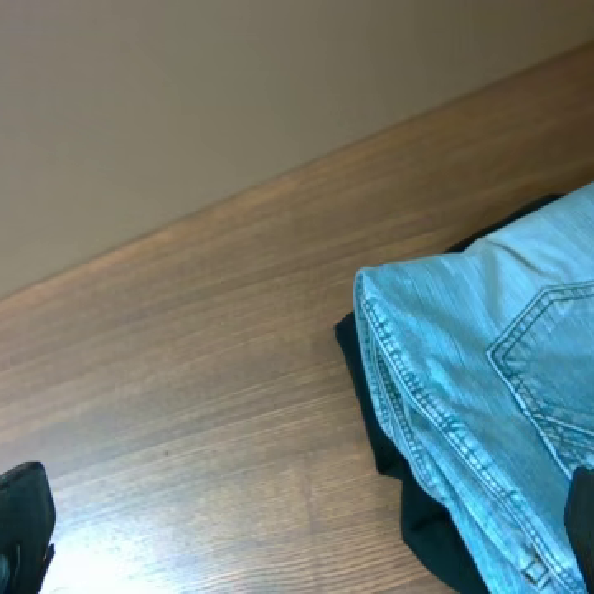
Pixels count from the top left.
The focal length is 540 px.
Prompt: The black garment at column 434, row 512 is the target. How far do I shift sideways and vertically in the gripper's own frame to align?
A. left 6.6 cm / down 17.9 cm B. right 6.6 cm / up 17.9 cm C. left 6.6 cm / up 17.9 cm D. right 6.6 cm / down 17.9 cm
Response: D

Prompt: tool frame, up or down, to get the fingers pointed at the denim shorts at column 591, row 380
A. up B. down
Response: B

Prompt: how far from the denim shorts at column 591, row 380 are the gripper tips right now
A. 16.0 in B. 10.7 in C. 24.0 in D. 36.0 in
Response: B

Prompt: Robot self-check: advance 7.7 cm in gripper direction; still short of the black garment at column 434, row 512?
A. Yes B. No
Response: A

